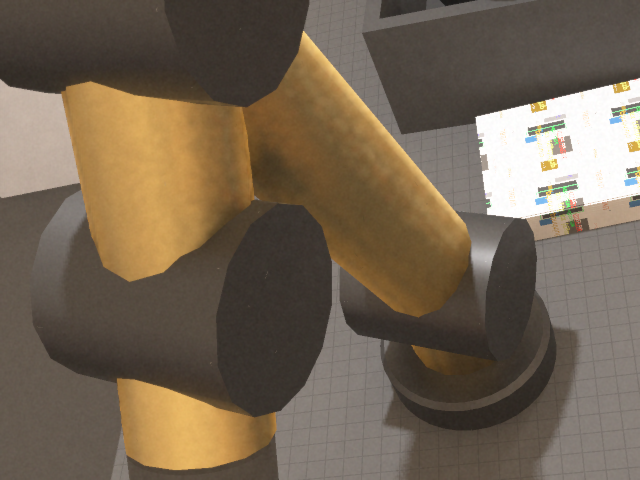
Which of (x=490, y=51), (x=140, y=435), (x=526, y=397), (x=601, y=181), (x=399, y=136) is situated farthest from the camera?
(x=399, y=136)

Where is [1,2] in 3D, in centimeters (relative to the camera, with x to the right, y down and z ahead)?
(-11.4, -8.5, 37.6)

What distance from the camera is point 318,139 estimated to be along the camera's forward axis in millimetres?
470

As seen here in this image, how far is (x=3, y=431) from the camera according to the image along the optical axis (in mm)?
1817

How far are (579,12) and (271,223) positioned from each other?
46.3 cm

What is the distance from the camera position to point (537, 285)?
78.6 cm

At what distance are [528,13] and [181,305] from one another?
19.47 inches

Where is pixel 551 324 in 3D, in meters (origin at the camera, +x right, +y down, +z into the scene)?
(0.164, 0.060, 0.741)

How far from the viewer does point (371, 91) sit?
98.6 centimetres

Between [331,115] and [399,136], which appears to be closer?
[331,115]

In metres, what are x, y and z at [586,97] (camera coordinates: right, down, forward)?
(0.216, -0.115, 0.849)

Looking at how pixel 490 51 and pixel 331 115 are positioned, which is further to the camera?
pixel 490 51

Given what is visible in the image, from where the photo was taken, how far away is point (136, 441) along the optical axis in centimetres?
46.6

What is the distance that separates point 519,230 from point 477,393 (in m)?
0.117

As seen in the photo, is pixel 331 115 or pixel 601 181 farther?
pixel 601 181

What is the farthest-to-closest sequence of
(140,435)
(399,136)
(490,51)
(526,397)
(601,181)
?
(399,136)
(490,51)
(601,181)
(526,397)
(140,435)

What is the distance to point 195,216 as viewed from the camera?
41.7cm

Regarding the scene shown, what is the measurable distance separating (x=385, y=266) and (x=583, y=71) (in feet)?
1.182

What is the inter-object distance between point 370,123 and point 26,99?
63.40 inches

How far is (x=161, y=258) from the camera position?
424 millimetres

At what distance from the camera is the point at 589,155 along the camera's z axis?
31.88 inches

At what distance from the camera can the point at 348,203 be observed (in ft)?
1.691

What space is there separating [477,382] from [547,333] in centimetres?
6.0
